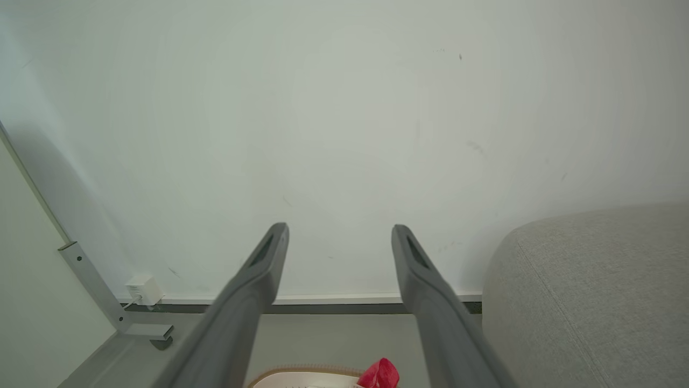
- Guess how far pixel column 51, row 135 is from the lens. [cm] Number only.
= 72.2
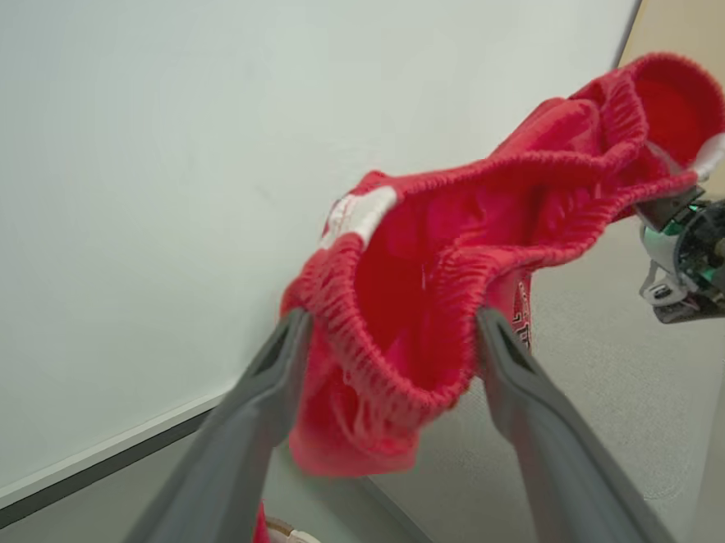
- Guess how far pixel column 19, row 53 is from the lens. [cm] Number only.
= 38.7
